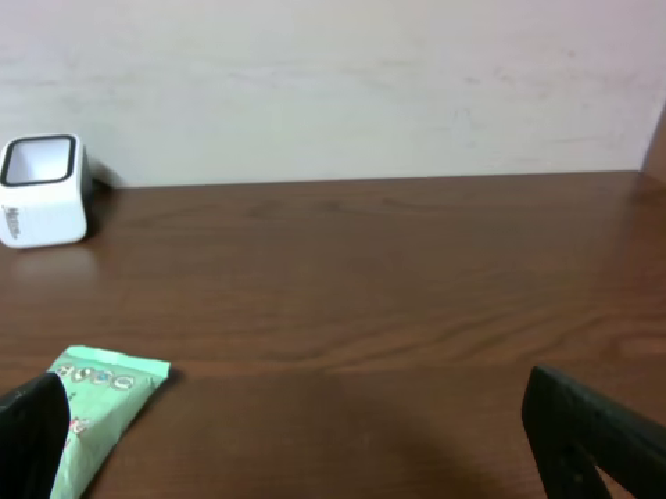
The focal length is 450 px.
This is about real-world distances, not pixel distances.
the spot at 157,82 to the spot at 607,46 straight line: 55.5cm.
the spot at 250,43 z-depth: 51.9cm.
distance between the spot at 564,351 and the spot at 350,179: 35.4cm.
